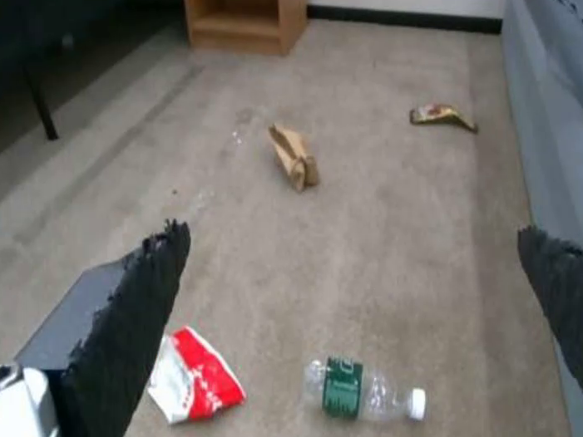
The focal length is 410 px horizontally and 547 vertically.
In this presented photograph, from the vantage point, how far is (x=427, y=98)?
129.2 cm

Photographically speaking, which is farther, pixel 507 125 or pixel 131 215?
pixel 507 125

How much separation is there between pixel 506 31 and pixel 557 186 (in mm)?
913

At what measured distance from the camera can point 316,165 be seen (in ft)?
3.198

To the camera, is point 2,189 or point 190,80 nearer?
point 2,189

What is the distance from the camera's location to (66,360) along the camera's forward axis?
7.0cm

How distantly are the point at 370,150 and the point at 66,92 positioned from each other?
105.5cm

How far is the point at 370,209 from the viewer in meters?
0.931

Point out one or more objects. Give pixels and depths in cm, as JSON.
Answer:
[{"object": "green label", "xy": [342, 389], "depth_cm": 56.6}, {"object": "dark wrapper", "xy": [441, 116], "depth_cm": 116.3}, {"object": "crumpled brown paper bag", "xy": [294, 156], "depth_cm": 100.4}, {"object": "red-and-white packet", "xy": [196, 375], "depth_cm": 63.6}]

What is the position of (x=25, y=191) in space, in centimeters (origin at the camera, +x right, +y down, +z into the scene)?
(-65.9, -4.9, 105.9)

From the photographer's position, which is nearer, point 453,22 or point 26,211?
point 26,211

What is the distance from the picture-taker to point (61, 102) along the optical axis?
139.8 centimetres

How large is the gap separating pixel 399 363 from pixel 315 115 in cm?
74.4

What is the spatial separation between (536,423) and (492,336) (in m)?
0.132

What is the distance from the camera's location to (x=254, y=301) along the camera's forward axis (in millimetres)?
769

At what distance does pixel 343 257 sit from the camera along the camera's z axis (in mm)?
828

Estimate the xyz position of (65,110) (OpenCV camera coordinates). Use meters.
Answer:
(-0.713, -0.255, 1.350)

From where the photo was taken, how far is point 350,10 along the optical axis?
5.958 feet
